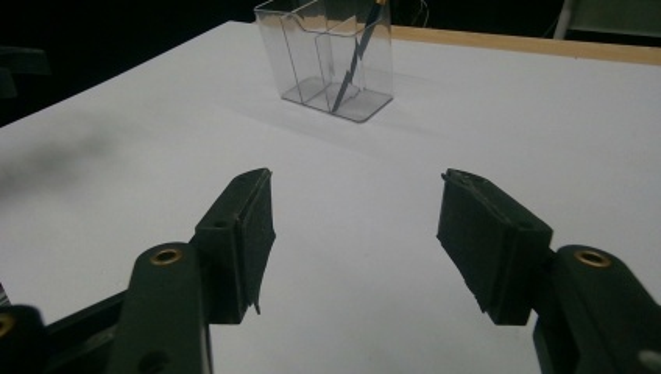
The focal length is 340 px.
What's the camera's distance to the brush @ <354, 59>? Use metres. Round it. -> 0.29
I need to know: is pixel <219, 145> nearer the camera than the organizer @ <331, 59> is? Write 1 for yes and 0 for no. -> 0
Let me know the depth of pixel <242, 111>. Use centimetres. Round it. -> 40
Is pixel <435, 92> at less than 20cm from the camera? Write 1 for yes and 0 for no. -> 0
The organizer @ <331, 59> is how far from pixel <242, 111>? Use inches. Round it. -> 6
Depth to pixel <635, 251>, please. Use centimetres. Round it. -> 19
